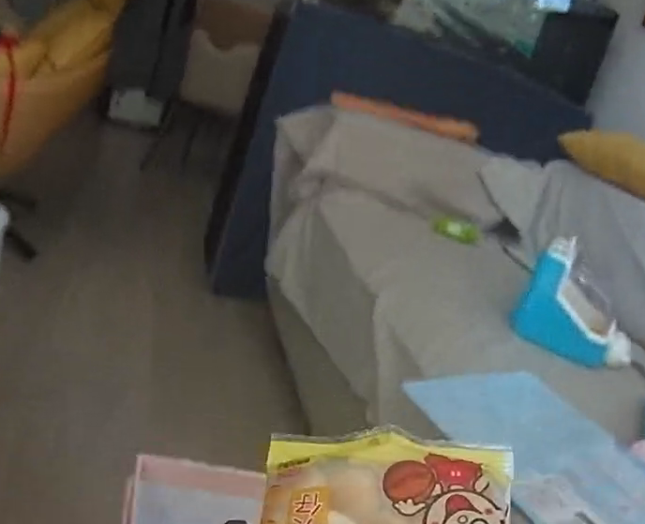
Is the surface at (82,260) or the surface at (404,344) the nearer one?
The surface at (404,344)
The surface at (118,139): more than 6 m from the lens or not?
No
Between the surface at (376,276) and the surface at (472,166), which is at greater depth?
The surface at (472,166)
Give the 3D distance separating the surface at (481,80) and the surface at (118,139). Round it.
2.3 m
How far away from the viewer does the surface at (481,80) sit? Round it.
2.0 m
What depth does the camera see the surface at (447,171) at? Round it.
1.9 m
